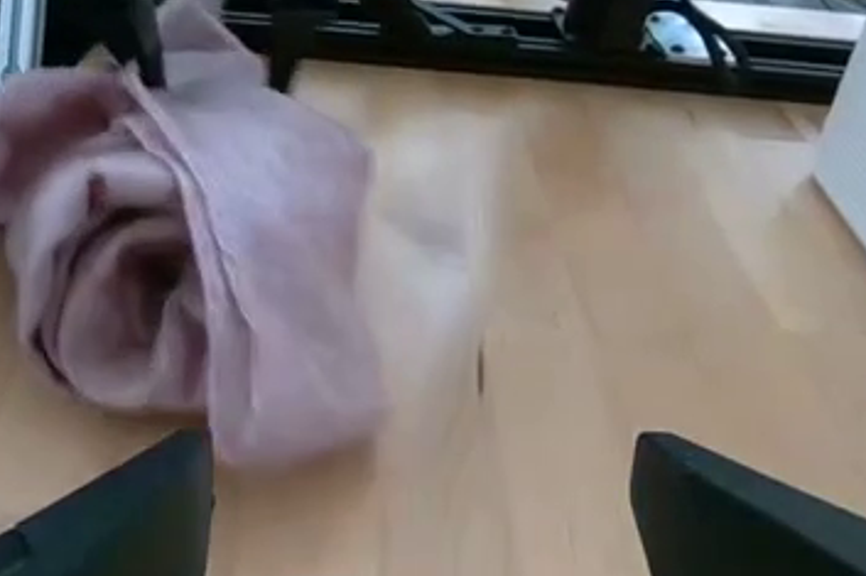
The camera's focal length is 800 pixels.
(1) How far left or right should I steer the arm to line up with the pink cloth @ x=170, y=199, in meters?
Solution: Left: 0.079 m.
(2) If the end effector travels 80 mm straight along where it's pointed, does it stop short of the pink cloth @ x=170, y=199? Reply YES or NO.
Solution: YES.
